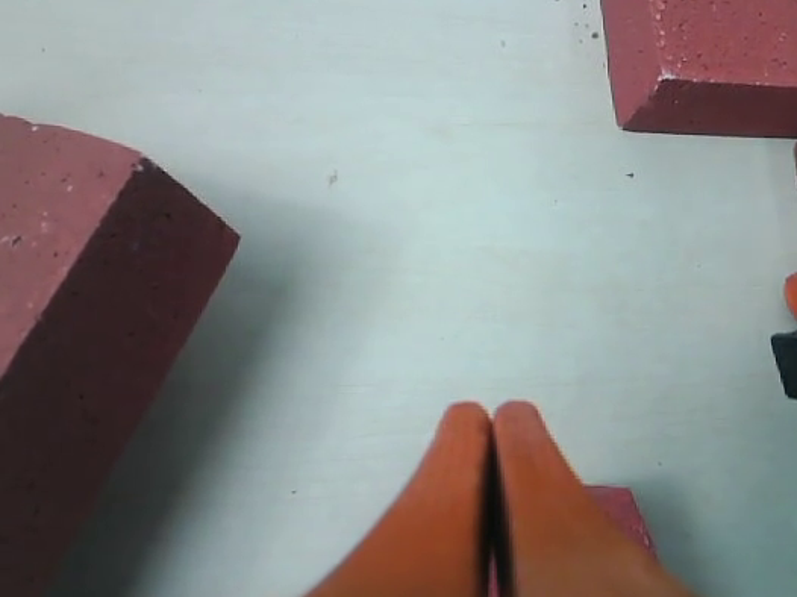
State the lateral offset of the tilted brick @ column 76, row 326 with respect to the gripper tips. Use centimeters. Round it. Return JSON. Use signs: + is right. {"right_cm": -10}
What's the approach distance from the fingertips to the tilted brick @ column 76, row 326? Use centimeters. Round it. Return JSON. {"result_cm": 7}
